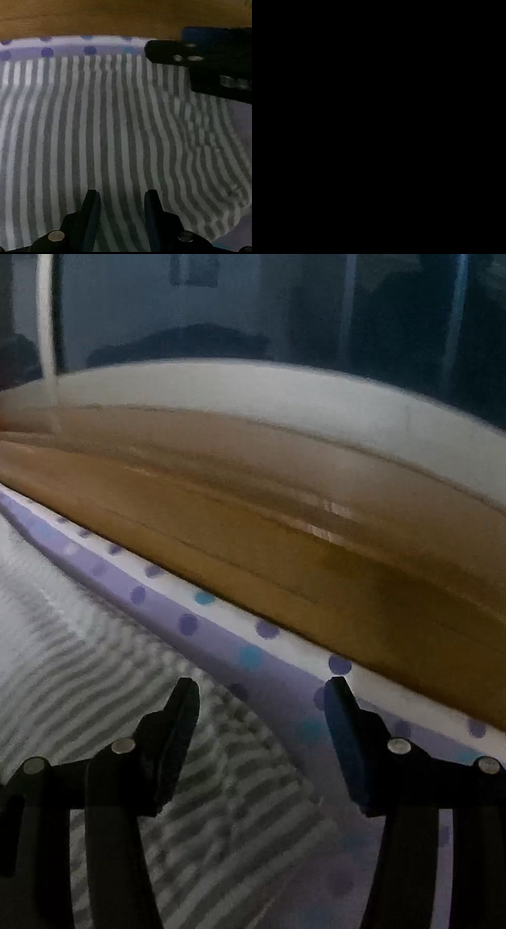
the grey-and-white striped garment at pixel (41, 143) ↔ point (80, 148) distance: 2.6 centimeters
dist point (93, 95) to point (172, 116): 6.2 centimeters
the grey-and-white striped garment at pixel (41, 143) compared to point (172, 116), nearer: the grey-and-white striped garment at pixel (41, 143)
